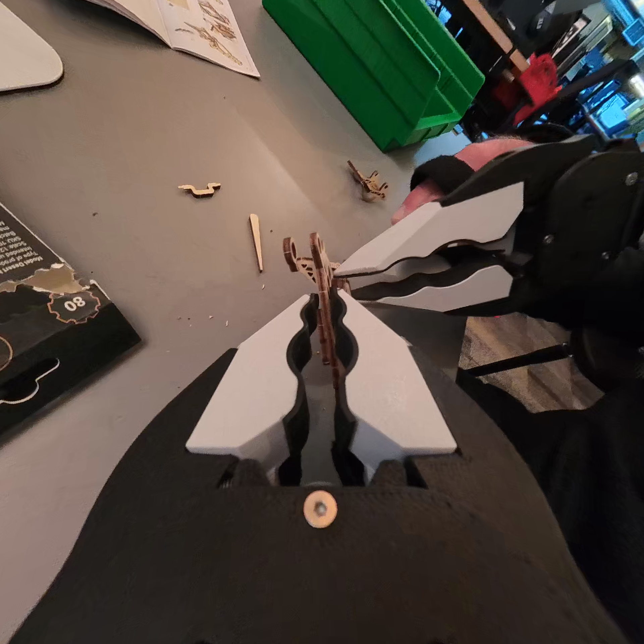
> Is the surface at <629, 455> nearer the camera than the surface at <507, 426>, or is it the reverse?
The surface at <629, 455>
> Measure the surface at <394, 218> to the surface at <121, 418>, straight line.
7.7 inches
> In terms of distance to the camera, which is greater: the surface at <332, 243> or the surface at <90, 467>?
The surface at <332, 243>
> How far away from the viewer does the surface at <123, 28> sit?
9.2 inches
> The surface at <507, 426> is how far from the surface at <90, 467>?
13.6 inches
